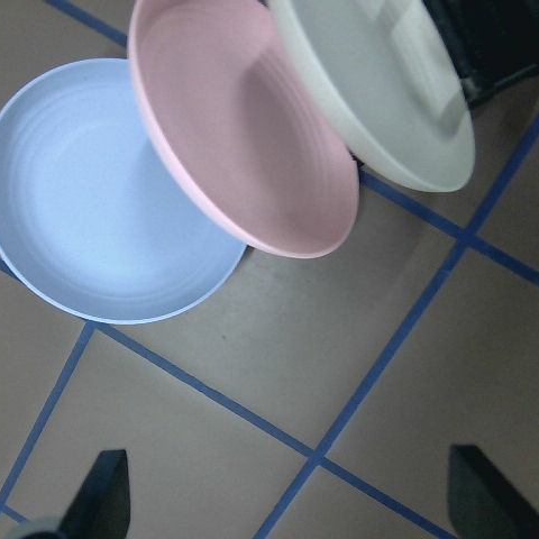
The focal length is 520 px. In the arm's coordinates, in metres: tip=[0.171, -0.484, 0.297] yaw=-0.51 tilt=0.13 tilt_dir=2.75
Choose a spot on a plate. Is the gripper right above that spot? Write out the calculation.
Plate: at (90, 221)
Spot straight below the gripper: (307, 292)
Gap right in the picture ~ -0.177 m
Gap up in the picture ~ 0.066 m
Picture right, in the arm's axes = (cos(yaw), sin(yaw)) = (cos(-0.51), sin(-0.51)) = (0.873, -0.488)
Picture up, in the arm's axes = (-sin(yaw), cos(yaw)) = (0.488, 0.873)
Move = gap right * picture right + gap up * picture up = -0.177 * (0.873, -0.488) + 0.066 * (0.488, 0.873) = (-0.122, 0.144) m
Goal = tip + move = (0.171, -0.484) + (-0.122, 0.144) = (0.049, -0.340) m
Length of the move = sqrt((-0.122)**2 + 0.144**2) = 0.189 m
Lined up (within 0.02 m)? 0.189 >= 0.02, so no
